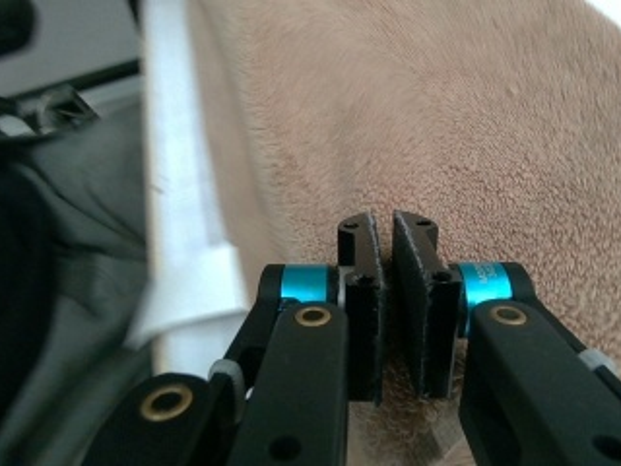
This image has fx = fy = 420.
- Give the 3D distance separating the point at 237,233 and the point at 367,136.
- 7.3 cm
- Find the distance between the point at 297,249 and the camera.
- 16.2 cm
- What's the distance from my viewpoint to the point at 237,233?
- 19.3 cm
- Is the camera closer to the point at 509,109 than to the point at 319,74?
- yep
- Does the point at 385,432 lie beyond 5.7 cm of the camera?
- yep
